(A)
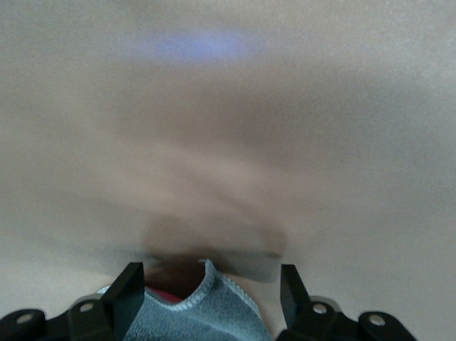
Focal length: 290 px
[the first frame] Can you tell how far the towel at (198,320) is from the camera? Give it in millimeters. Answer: 155
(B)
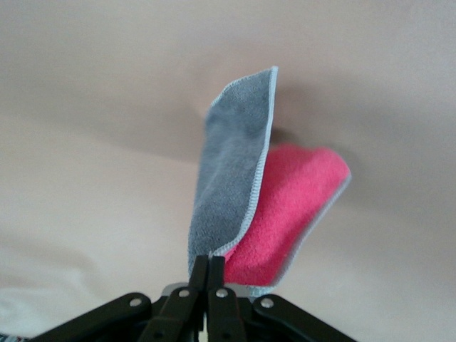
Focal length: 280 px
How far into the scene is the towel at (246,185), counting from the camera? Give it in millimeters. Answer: 196
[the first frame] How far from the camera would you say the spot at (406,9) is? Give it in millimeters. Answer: 101
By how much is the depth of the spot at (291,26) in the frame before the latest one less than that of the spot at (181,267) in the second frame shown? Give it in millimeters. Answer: 411
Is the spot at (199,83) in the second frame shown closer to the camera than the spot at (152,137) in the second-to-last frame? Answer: no
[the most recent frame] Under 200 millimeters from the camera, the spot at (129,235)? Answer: no
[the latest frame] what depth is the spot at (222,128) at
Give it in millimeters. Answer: 268
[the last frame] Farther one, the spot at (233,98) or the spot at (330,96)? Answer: spot at (330,96)
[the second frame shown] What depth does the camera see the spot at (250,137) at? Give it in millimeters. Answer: 235
